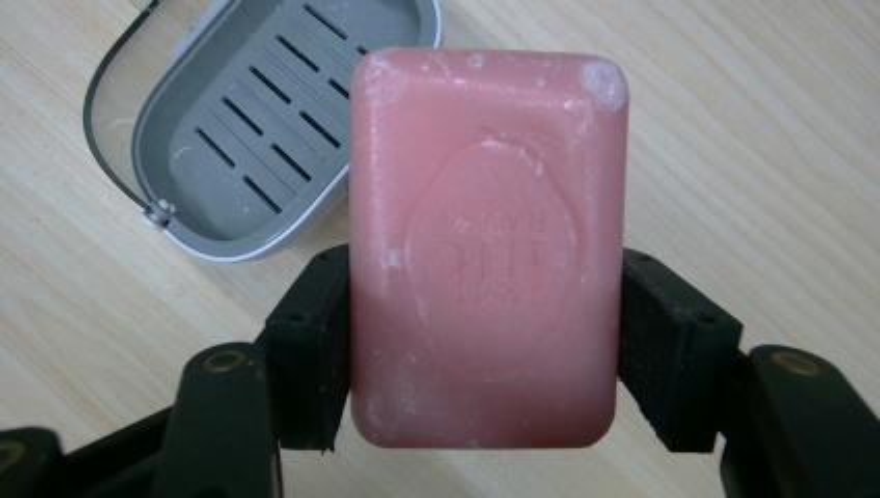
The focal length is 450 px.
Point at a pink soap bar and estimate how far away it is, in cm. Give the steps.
Pixel: (490, 129)
Edges: (489, 52), (489, 447)
Span in pixels = 447 − 52 = 395 px
True span ≈ 7.1 cm
Depth = focal length × true span / span in pixels = 450 × 7.1 / 395 = 8.1 cm
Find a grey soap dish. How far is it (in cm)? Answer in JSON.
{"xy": [214, 115], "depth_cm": 17.7}
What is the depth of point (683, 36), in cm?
20.3
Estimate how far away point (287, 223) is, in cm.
14.6
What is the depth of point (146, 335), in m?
0.21
